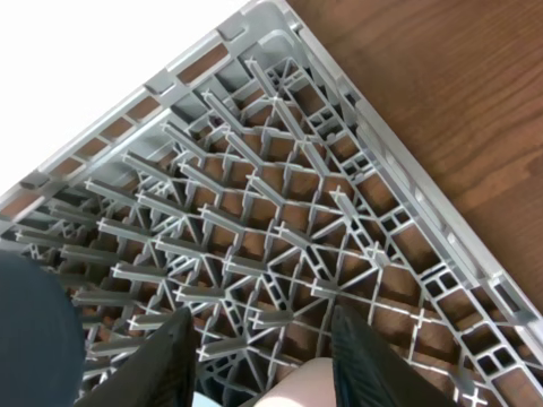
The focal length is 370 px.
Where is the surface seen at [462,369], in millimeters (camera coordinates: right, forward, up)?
(153, 299, -133)

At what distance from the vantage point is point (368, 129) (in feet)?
0.977

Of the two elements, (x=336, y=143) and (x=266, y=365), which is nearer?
(x=266, y=365)

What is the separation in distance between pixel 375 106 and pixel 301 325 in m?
0.234

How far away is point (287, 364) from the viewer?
1.113ft

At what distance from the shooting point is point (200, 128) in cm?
42.0

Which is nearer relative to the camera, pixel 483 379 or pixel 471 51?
pixel 483 379

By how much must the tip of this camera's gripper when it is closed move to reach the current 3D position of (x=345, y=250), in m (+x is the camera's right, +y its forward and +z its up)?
(0.072, 0.251, -0.009)

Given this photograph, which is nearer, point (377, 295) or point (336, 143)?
point (377, 295)

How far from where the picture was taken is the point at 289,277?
1.185ft

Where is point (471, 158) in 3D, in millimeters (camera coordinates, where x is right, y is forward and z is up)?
(184, 342, 41)

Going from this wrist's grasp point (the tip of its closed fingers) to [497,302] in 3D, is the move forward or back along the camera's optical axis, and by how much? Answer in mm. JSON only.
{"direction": "forward", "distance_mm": 155}

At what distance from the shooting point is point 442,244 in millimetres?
311

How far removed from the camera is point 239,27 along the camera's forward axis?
0.362 metres

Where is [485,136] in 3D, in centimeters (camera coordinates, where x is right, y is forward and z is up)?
(19.8, 34.3, 6.2)

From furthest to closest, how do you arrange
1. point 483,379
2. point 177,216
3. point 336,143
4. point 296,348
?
point 177,216 > point 336,143 > point 296,348 > point 483,379

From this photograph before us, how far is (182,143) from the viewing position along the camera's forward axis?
411 mm

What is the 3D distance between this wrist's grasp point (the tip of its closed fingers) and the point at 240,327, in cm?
29.0

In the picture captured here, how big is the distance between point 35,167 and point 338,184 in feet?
1.120

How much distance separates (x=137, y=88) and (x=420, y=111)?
29.4 centimetres

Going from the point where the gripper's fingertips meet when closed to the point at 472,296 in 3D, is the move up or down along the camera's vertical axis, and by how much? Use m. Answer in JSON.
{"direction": "down", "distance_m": 0.041}

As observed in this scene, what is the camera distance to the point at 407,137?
1.206 feet

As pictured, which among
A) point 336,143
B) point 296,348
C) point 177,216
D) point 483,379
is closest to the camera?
point 483,379

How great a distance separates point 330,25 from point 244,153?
0.611 feet

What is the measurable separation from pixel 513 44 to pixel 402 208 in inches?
7.65

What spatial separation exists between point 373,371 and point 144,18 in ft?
1.476

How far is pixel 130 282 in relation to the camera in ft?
1.413
